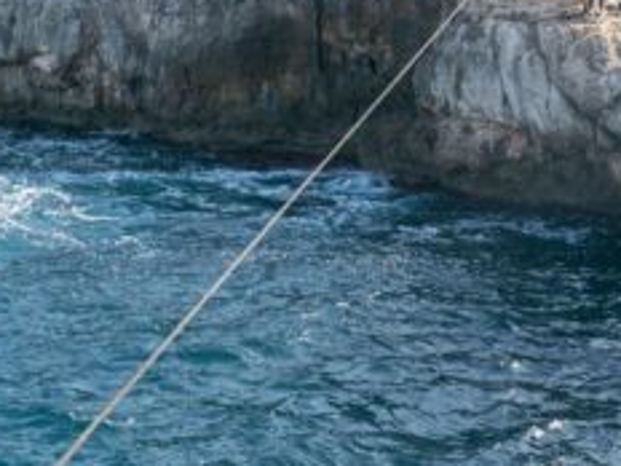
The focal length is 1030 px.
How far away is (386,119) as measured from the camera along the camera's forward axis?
3058 centimetres

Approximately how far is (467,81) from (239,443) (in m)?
15.0

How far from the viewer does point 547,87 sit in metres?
25.9

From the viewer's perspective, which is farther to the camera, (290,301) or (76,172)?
(76,172)

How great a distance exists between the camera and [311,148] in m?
32.5

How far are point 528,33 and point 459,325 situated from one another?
386 inches

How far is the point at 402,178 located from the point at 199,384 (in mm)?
14148

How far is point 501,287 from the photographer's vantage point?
21.5 metres

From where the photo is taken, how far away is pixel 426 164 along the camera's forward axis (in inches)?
1153

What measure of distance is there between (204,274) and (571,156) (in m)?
10.0

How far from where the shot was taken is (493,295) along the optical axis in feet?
69.2

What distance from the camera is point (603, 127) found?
25.3 m

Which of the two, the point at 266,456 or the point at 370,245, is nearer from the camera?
the point at 266,456

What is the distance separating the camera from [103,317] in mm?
19690

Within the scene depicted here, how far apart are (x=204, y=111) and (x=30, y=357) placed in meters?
16.8

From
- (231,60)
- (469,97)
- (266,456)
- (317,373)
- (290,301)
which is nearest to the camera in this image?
(266,456)

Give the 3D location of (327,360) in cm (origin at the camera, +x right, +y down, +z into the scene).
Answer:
(27, 218, 1817)

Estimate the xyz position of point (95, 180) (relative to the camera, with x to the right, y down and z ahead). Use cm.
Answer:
(-627, -151, 2947)

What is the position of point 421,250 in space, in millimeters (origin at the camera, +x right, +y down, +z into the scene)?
(2483, 366, 23828)

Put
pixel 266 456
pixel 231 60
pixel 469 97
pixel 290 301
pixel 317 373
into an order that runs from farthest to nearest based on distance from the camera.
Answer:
1. pixel 231 60
2. pixel 469 97
3. pixel 290 301
4. pixel 317 373
5. pixel 266 456

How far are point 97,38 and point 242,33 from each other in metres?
5.59

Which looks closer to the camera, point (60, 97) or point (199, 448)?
point (199, 448)

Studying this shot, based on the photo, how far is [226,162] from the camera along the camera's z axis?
32068 mm
